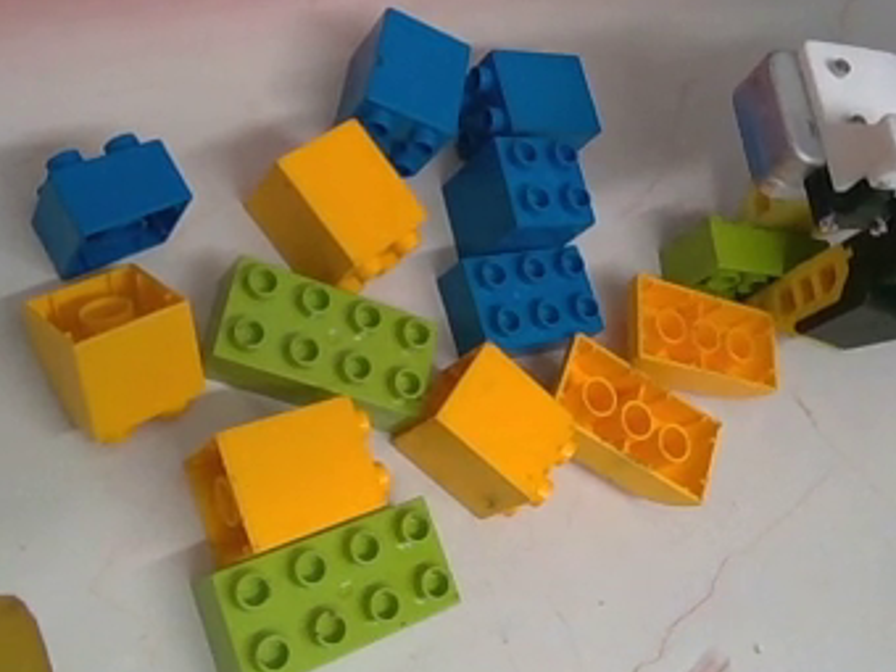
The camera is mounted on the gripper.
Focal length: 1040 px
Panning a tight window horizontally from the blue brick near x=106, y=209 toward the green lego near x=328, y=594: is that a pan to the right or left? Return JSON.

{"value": "right"}

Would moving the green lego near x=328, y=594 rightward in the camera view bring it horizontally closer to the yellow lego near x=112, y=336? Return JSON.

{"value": "no"}

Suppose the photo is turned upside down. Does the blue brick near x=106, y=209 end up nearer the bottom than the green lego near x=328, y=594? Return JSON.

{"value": "yes"}

